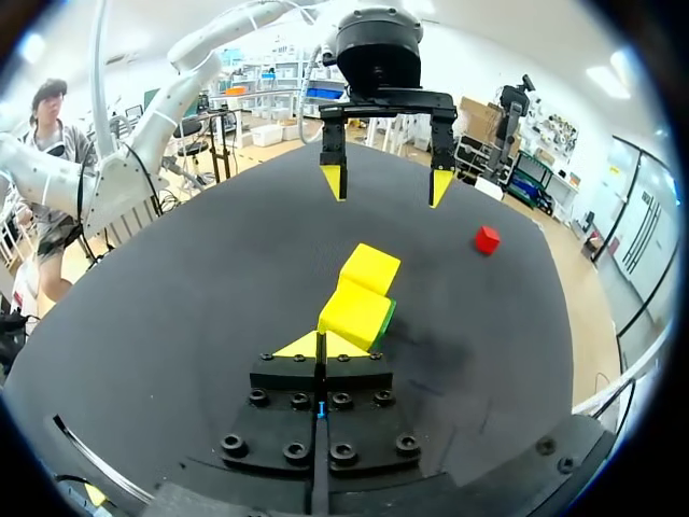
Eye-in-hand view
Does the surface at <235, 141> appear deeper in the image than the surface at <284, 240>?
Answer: Yes
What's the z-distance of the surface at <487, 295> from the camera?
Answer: Around 9.4 inches
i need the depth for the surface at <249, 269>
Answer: Around 9.5 inches
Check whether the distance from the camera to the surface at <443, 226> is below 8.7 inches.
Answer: No
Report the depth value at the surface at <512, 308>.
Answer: Around 8.8 inches
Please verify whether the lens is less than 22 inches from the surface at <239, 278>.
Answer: Yes
